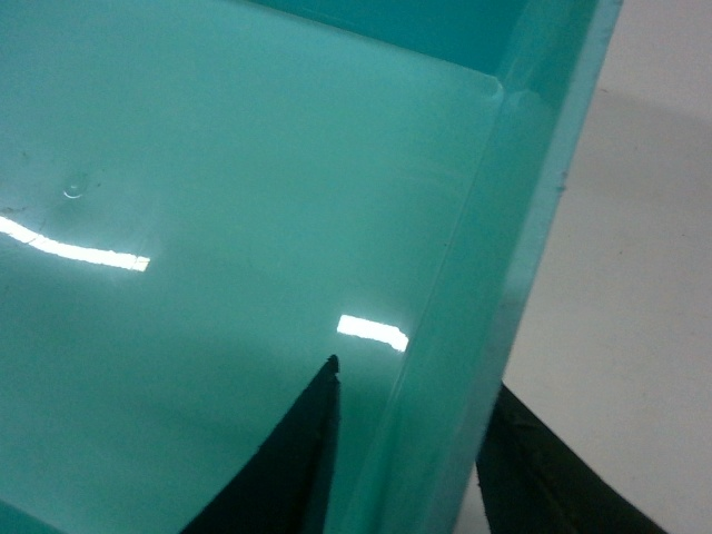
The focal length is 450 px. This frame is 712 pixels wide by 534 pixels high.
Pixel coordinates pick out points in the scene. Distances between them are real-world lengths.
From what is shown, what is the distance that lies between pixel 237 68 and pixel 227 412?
141mm

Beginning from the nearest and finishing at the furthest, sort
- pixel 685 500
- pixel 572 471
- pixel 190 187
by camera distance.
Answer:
pixel 572 471
pixel 685 500
pixel 190 187

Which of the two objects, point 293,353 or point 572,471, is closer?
point 572,471

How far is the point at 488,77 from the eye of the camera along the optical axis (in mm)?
185

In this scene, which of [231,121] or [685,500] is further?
[231,121]

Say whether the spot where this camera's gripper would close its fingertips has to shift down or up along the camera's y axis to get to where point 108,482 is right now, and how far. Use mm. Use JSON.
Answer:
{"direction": "down", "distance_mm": 47}

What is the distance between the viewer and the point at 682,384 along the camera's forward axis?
14.8 cm

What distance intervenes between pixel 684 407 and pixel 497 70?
14.3cm

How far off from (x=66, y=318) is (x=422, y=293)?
13.2cm

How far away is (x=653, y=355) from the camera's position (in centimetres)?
15.1

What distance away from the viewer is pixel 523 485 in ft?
0.24

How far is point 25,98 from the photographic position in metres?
0.19

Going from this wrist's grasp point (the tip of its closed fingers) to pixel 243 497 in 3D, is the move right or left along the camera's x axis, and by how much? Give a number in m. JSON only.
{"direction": "left", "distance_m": 0.026}

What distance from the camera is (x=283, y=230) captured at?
0.556 feet

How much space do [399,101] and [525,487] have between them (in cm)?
15.5

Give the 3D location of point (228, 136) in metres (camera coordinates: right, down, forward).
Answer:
(-0.055, -0.057, 0.181)

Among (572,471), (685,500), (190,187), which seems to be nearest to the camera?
(572,471)

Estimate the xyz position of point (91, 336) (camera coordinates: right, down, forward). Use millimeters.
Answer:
(-100, 22, 163)

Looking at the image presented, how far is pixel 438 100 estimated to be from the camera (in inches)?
7.20

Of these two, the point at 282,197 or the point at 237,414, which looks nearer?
the point at 237,414

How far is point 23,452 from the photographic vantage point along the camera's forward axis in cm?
15.3

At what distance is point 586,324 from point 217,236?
0.454ft

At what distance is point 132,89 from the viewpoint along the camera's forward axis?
0.622 feet

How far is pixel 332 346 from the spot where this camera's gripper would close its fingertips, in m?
0.06

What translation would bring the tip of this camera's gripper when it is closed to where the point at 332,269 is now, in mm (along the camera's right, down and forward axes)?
(-20, -25, 64)

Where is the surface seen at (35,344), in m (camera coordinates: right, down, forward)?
(-0.121, 0.025, 0.163)

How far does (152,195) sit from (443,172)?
0.378ft
